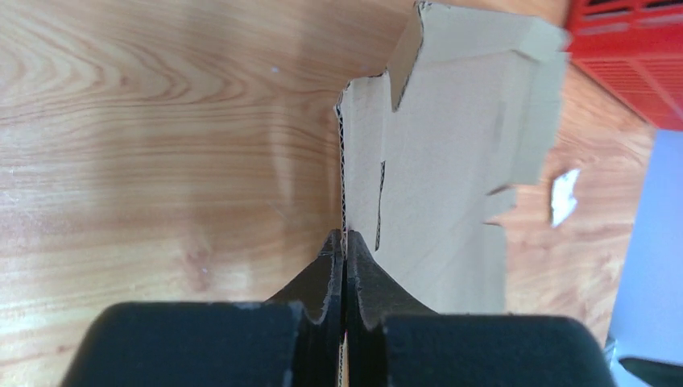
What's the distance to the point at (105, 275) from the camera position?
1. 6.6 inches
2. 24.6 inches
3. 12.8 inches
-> 1. 6.6 inches
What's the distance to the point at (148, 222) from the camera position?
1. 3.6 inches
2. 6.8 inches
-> 2. 6.8 inches
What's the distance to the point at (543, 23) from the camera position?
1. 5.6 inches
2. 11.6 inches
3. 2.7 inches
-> 2. 11.6 inches
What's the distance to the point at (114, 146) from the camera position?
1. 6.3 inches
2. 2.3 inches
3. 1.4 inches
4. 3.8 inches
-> 1. 6.3 inches
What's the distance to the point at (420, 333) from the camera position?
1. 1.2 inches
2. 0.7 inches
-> 1. 1.2 inches
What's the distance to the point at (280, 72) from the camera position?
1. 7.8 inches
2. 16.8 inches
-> 1. 7.8 inches
